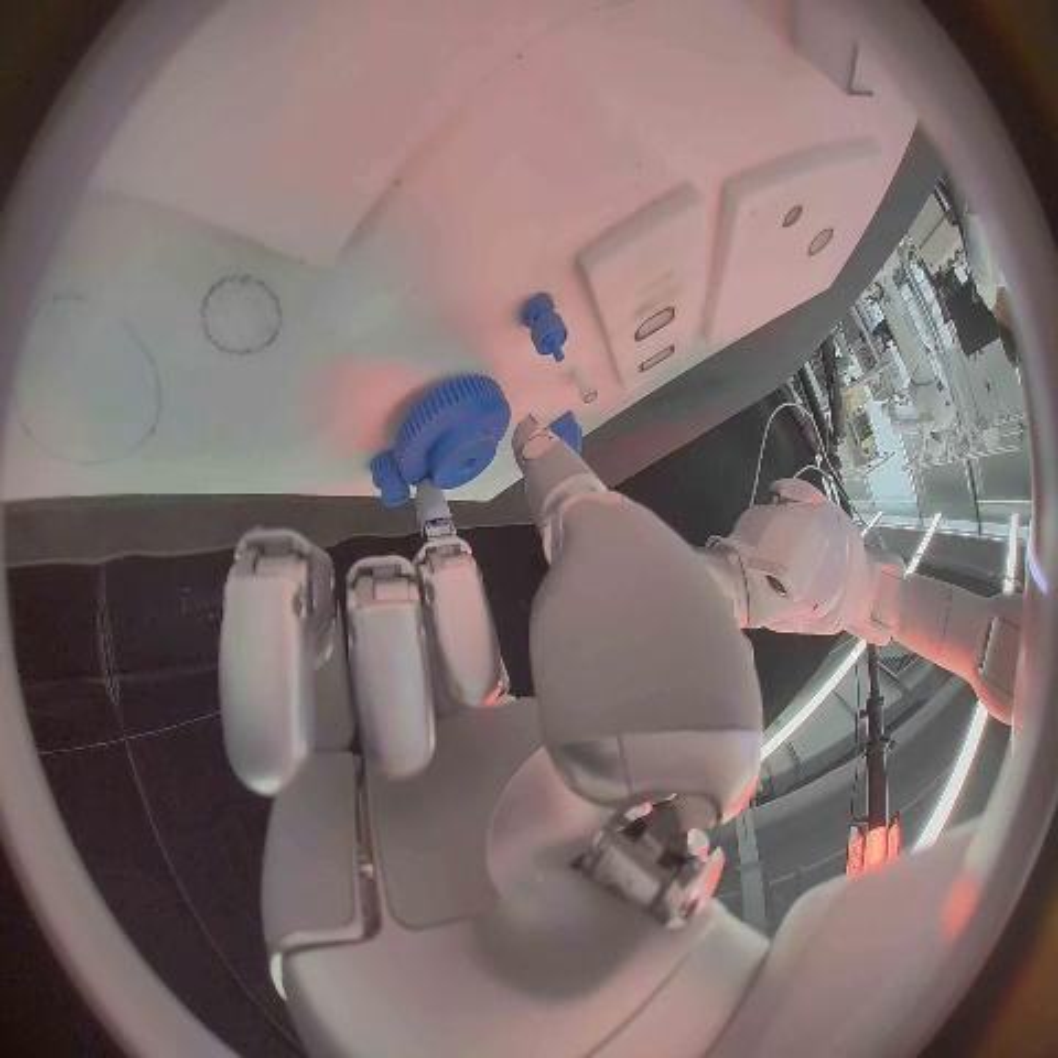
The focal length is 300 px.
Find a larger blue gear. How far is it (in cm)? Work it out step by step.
Pixel: (450, 435)
Opposite edges: (411, 411), (495, 454)
Span in the image = sqrt((495 - 411)^2 + (454 - 411)^2) = 94 px
Physical span: about 4.5 cm
Distance = focal length * physical span / span in the image = 300 * 4.5 / 94 = 14.4 cm
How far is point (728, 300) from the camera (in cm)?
13.1
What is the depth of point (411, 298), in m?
0.082
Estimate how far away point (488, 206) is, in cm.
6.5
